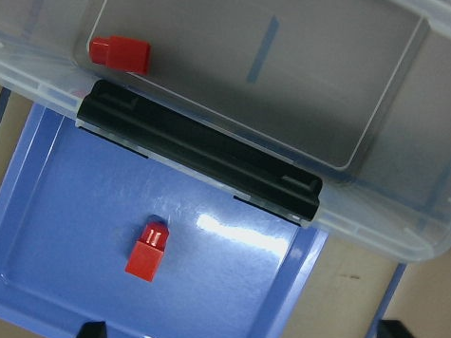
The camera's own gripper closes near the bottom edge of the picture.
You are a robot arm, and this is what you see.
From the wrist camera view, how far is the shallow blue plastic tray at 199,328 from the fingertips? I need it in cm. Roughly is fine. Just the number.

37

For the small red plastic block at 122,53, give the up-or-down offset from the gripper's boresight in the wrist image. I need it in cm. Roughly is fine.

up by 14

Question for the scene: gripper goes 60 centimeters ahead in its facing direction — is the small red plastic block at 122,53 still beyond it?

No.

Lateral offset direction of the small red plastic block at 122,53 relative to the TCP: left or right?

left

